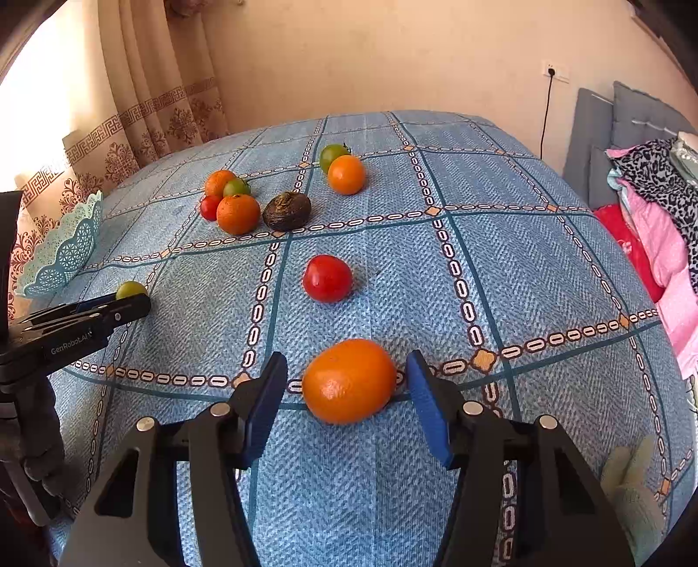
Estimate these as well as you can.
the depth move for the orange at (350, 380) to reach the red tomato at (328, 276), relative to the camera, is farther
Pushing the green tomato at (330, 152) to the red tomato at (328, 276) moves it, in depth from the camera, closer
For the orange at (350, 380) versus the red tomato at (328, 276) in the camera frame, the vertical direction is down.
